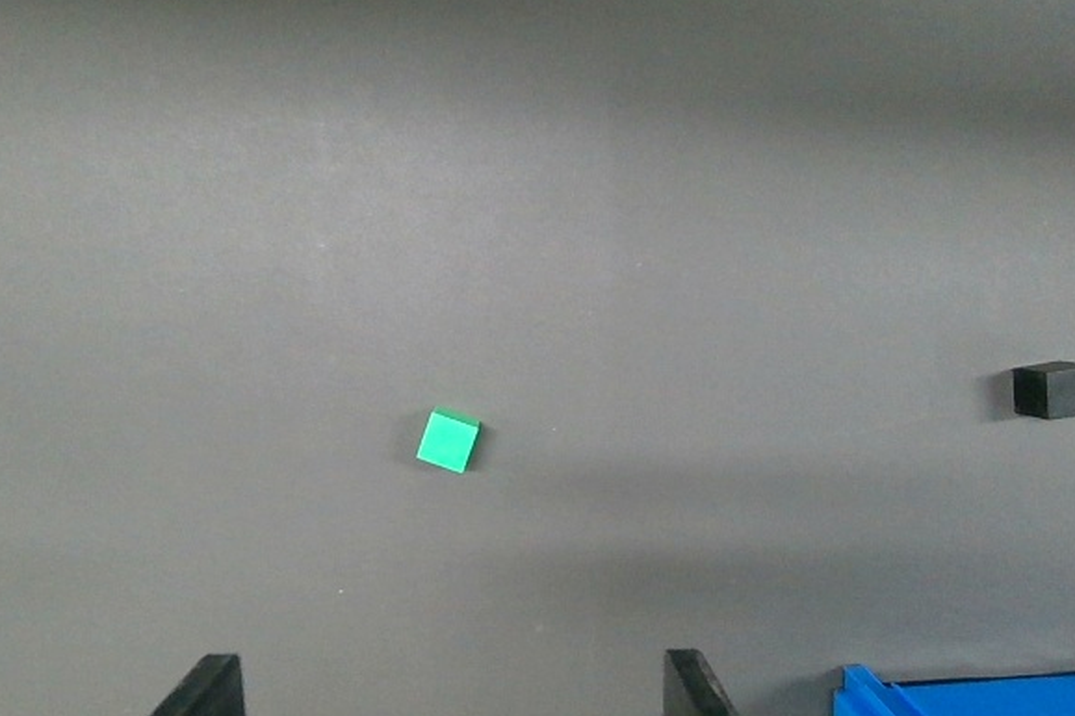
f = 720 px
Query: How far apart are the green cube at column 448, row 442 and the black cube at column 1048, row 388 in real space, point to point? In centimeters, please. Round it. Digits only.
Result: 43
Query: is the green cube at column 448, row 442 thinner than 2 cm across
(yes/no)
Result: No
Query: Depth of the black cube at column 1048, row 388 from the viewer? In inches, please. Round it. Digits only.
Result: 20
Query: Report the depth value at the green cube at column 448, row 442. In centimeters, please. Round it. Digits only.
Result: 52
